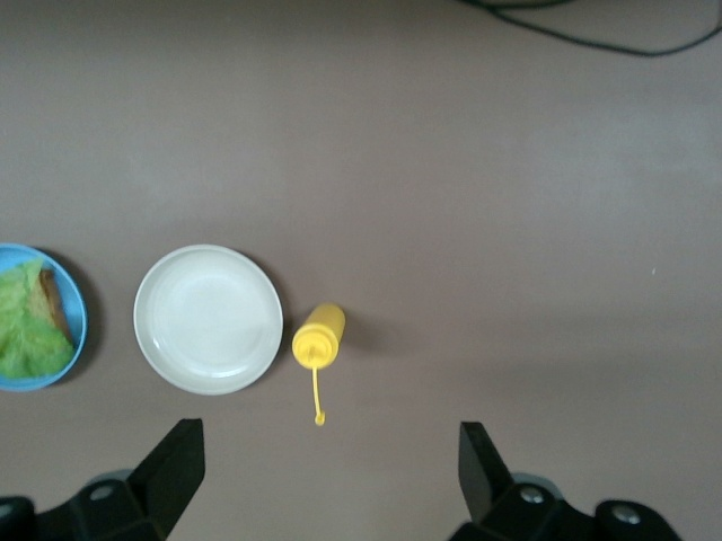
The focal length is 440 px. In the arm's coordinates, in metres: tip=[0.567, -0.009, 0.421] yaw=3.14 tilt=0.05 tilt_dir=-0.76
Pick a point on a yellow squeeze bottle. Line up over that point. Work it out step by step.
Yellow squeeze bottle: pixel (317, 338)
Going straight down, the gripper lands at: (365, 292)
Offset right in the image ≈ -0.045 m
Offset up in the image ≈ -0.029 m
Image right, in the arm's axes = (cos(yaw), sin(yaw)) = (cos(3.14), sin(3.14)) = (-1.000, 0.002)
Image up, in the arm's axes = (-sin(yaw), cos(yaw)) = (-0.002, -1.000)
Move = offset right × image right + offset up × image up = -0.045 × (-1.000, 0.002) + (-0.029) × (-0.002, -1.000) = (0.045, 0.029) m
New position = tip + move = (0.567, -0.009) + (0.045, 0.029) = (0.612, 0.020) m
Length of the move = √(0.045² + 0.029²) = 0.054 m
Lined up before moving (within 0.02 m)? 0.054 ≥ 0.02, so no
